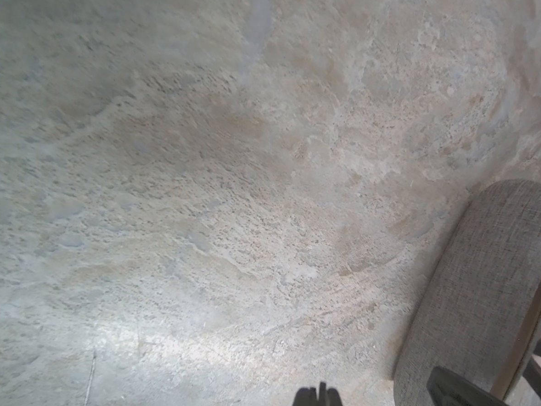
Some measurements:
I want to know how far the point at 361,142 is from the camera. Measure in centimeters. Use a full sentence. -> In camera coordinates, the point at 361,142 has a depth of 15.5 cm.
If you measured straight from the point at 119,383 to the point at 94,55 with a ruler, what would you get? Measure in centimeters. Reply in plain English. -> Straight-line distance, the point at 119,383 to the point at 94,55: 12.6 cm.
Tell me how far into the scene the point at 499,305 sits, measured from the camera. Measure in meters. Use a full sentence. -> Looking through the camera, the point at 499,305 is about 0.145 m away.
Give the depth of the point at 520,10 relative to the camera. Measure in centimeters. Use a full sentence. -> The estimated depth of the point at 520,10 from the camera is 16.7 cm.
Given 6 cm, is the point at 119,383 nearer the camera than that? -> Nope
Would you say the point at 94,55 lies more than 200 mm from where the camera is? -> Nope
